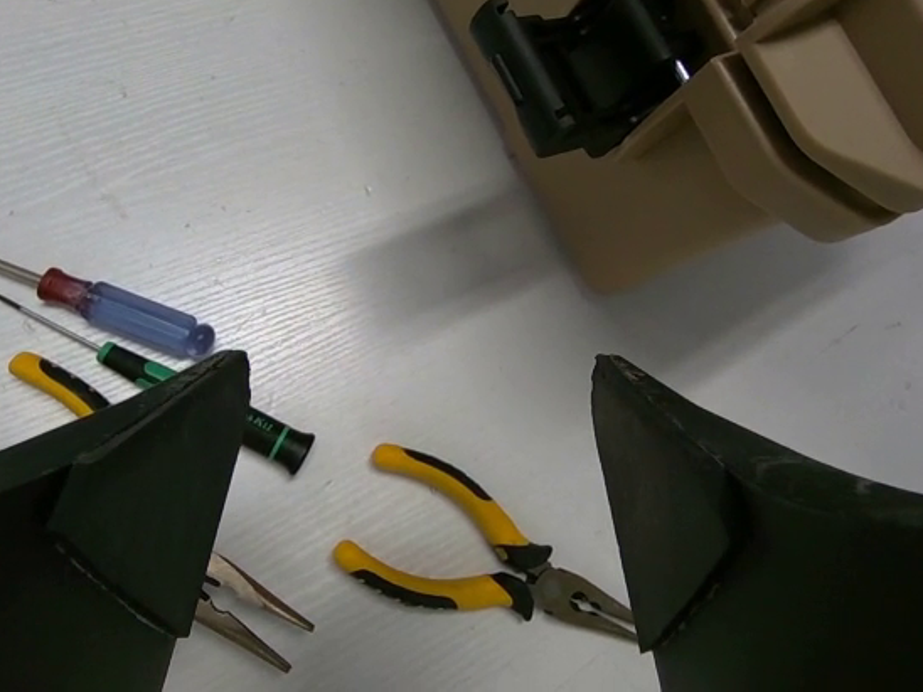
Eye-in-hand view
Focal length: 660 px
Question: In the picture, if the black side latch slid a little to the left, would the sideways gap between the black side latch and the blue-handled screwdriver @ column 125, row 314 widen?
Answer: no

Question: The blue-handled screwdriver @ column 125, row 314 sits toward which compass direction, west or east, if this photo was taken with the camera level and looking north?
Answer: west

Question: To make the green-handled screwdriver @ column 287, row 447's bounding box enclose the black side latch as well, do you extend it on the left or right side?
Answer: right

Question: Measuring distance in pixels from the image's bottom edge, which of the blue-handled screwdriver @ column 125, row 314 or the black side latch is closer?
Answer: the blue-handled screwdriver

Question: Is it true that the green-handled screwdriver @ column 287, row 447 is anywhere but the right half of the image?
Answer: yes

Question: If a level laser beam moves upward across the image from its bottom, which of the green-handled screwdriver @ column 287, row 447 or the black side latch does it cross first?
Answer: the green-handled screwdriver

